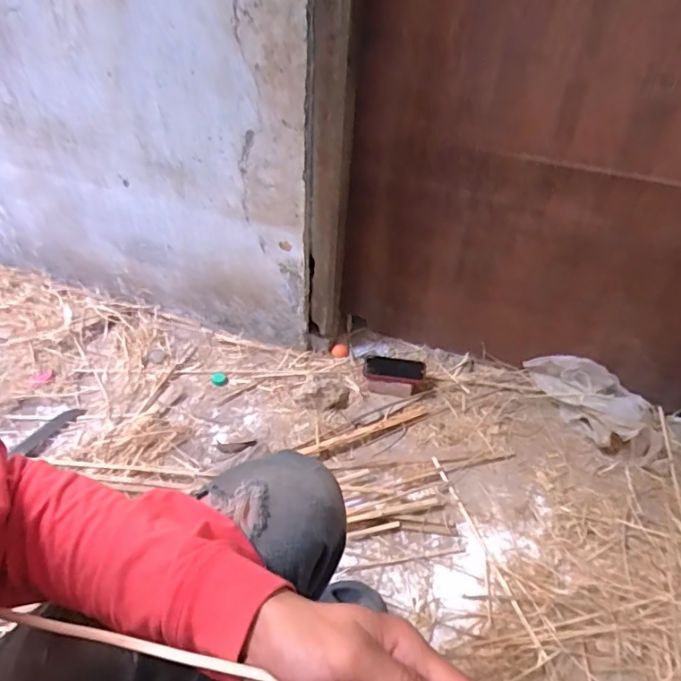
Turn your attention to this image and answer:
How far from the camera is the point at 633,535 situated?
921 mm

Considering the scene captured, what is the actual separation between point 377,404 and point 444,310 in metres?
0.261

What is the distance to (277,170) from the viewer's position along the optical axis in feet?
3.114

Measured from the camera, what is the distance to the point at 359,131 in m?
0.964

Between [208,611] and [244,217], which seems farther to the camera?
[244,217]

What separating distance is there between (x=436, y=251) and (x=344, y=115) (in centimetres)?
34.4

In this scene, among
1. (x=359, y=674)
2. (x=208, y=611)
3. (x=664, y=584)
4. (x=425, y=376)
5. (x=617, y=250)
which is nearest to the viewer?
(x=359, y=674)

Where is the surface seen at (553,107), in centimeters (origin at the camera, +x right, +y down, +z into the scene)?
(34.5, -37.7, 85.6)

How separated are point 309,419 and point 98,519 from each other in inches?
28.98

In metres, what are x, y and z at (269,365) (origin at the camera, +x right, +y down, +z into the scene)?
(-0.163, 0.058, 1.206)

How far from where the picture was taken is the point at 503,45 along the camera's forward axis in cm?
83.4

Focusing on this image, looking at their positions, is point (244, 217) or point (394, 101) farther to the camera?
point (244, 217)

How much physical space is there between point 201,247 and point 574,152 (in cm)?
75.6

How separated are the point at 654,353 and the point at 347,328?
0.675 metres

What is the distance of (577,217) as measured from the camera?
3.144ft

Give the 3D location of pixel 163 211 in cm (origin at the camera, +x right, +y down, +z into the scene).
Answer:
(-38.1, -27.7, 112.9)

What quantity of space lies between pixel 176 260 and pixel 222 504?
2.956 ft

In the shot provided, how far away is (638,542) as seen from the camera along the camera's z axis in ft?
2.987

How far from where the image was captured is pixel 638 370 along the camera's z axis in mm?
1110

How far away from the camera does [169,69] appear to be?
0.912 meters

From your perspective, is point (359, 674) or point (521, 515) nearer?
point (359, 674)

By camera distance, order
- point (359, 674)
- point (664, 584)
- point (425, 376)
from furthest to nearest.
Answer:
point (425, 376) > point (664, 584) > point (359, 674)

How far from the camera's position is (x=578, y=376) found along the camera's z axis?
1.128 m
